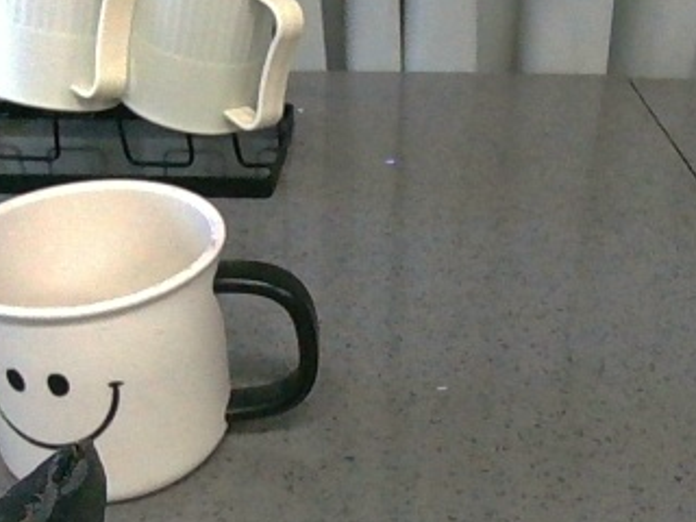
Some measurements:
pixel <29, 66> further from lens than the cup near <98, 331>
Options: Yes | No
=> Yes
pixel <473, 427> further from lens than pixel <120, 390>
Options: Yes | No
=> Yes
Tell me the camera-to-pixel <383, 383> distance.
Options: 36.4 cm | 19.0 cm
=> 36.4 cm
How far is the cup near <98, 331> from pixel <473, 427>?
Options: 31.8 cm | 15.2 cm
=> 15.2 cm
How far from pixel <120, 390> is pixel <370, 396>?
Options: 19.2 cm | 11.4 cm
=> 11.4 cm
